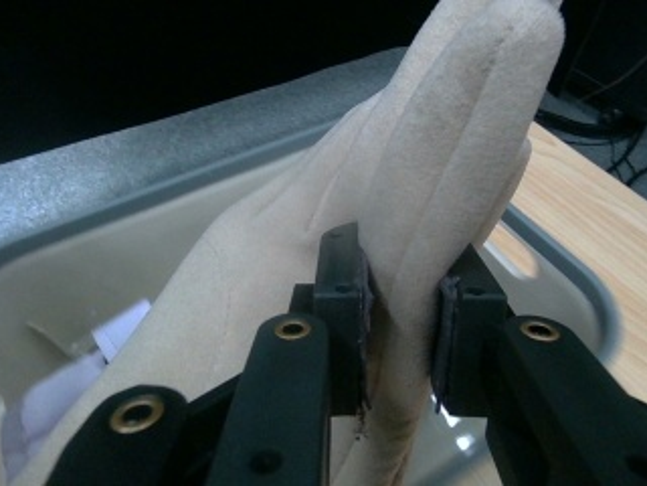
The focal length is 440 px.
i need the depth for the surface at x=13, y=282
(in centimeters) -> 22.6 centimeters.
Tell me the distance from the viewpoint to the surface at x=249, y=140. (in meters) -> 1.280 meters.
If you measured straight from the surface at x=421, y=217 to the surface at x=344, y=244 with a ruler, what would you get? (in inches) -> 0.7 inches.
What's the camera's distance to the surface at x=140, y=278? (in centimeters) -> 26.7 centimeters.
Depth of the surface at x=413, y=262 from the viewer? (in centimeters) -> 8.2 centimeters.
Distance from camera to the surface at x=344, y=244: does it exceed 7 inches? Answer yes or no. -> No.
